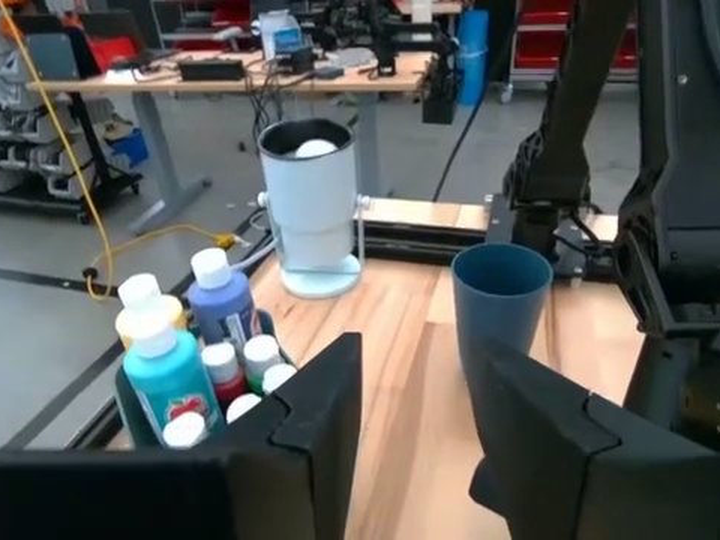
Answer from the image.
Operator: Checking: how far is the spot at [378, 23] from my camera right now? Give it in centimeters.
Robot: 187.5 centimeters
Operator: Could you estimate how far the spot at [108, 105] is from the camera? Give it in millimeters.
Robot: 2927 millimeters
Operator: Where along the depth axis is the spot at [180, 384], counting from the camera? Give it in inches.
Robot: 13.3 inches
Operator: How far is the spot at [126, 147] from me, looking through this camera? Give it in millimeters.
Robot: 3074 millimeters
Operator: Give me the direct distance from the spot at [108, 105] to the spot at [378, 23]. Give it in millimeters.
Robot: 1893 millimeters
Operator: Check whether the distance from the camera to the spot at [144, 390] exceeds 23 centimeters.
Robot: Yes
